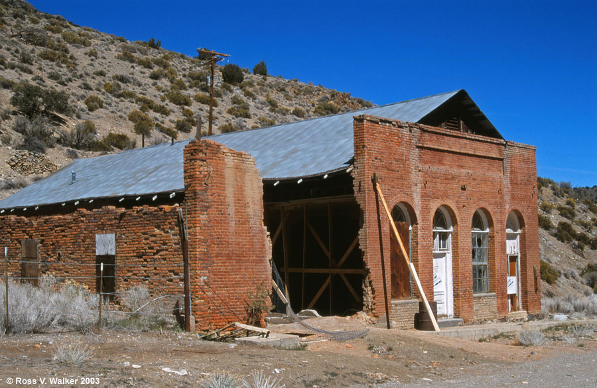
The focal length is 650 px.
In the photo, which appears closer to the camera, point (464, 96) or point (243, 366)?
point (243, 366)

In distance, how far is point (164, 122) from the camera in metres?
48.4

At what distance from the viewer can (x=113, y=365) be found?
953 centimetres

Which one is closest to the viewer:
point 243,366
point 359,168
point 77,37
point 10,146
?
point 243,366

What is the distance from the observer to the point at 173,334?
42.6 feet

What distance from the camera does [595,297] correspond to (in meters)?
27.1

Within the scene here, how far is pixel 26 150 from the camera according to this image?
34688 mm

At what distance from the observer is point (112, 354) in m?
10.5

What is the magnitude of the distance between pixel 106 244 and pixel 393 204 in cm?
759

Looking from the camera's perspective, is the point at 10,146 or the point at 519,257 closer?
the point at 519,257

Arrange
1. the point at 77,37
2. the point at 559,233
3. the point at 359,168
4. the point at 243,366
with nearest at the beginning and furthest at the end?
1. the point at 243,366
2. the point at 359,168
3. the point at 559,233
4. the point at 77,37

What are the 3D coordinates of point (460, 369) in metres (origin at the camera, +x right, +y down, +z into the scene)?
(3.16, 3.44, 12.74)

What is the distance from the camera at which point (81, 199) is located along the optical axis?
64.5 feet

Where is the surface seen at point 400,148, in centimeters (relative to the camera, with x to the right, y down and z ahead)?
(285, -126, 1811)

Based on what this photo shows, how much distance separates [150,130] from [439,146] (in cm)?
3008

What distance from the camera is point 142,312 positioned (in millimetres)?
13953

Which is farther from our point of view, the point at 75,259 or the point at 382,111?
the point at 382,111

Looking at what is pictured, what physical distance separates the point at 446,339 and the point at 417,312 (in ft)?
7.40

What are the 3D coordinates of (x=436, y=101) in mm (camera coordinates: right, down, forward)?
(4325, -2897, 20453)

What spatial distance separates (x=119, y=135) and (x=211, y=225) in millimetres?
29689

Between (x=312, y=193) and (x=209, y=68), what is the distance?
154 ft

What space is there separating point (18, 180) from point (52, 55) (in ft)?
76.0

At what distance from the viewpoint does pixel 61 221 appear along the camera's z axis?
59.7ft
